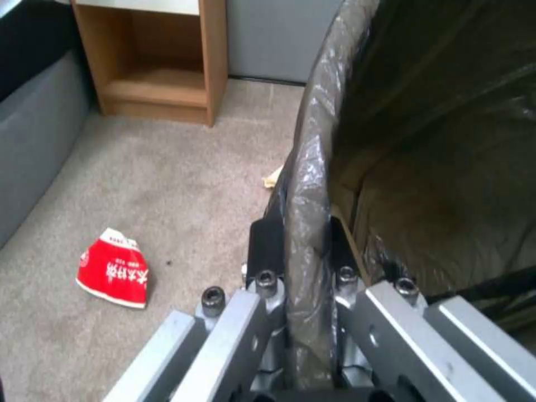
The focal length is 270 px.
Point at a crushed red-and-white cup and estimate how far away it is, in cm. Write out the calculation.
Pixel: (115, 275)
Edges: (80, 256), (148, 276)
Span in pixels = √((148 − 80)² + (276 − 256)²) = 71 px
Physical span ≈ 15.5 cm
Distance = focal length × physical span ÷ span in pixels = 270 × 15.5 ÷ 71 = 58.9 cm
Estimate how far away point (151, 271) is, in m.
0.615
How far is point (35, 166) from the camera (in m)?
0.697
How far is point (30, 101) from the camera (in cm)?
67.3
